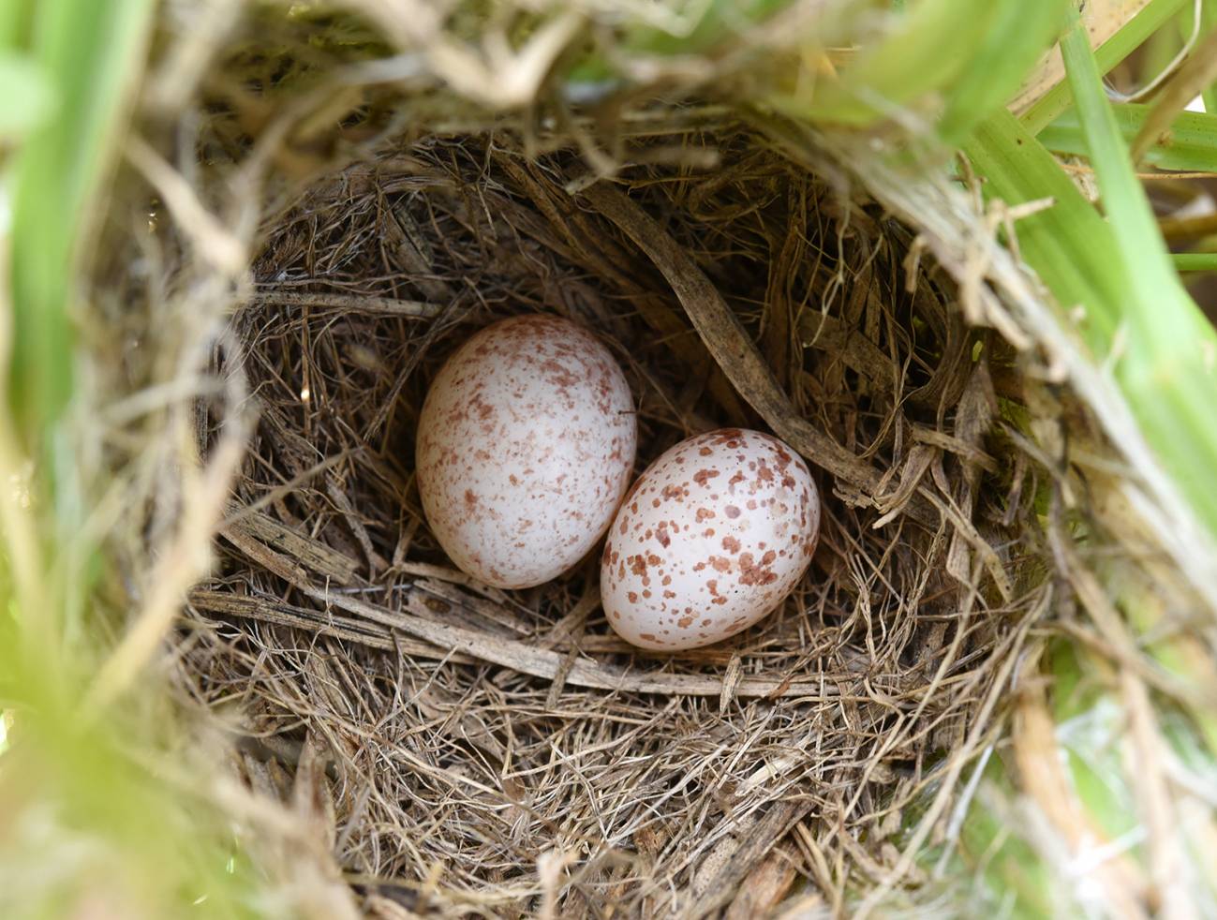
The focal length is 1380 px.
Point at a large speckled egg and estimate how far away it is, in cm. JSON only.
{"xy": [525, 449], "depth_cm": 9.4}
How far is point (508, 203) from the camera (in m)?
0.096
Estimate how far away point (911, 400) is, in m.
0.088
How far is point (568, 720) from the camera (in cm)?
9.6
